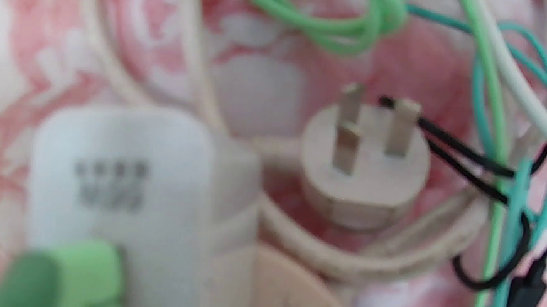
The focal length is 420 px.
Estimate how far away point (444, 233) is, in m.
0.124
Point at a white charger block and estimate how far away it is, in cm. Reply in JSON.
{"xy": [146, 181], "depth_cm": 5.7}
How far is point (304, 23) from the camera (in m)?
0.114
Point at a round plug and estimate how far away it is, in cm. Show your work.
Position in the image: (339, 170)
Opposite edges: (302, 140), (426, 179)
Apparent size = sqrt((426 - 302)^2 + (179 - 140)^2) = 130 px
Physical size: about 3.6 cm
Depth = focal length * physical size / apparent size = 420 * 3.6 / 130 = 11.6 cm
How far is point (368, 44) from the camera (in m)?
0.108
